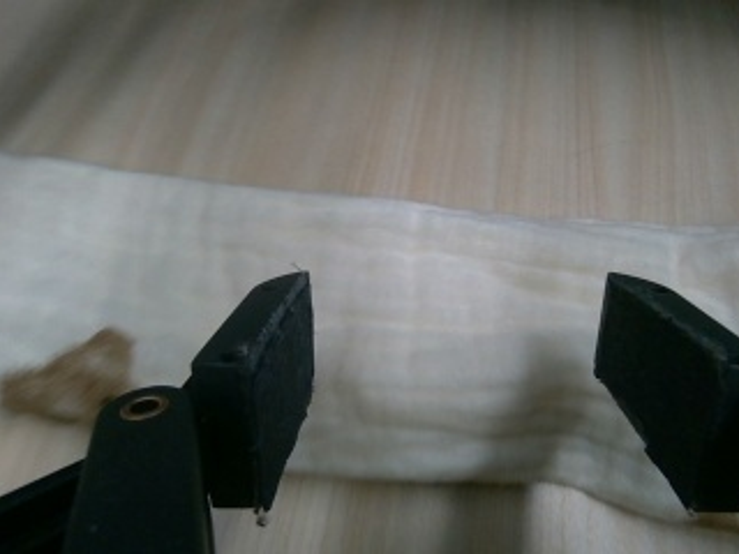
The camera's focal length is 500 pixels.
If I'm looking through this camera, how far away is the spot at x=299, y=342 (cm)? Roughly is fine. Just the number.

9

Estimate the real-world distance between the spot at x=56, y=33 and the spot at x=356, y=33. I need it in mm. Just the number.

113

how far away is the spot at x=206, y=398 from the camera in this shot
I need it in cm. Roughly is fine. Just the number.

7

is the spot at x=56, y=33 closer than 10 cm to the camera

No.

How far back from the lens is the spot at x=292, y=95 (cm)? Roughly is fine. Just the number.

18

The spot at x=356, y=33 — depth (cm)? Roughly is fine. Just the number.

20

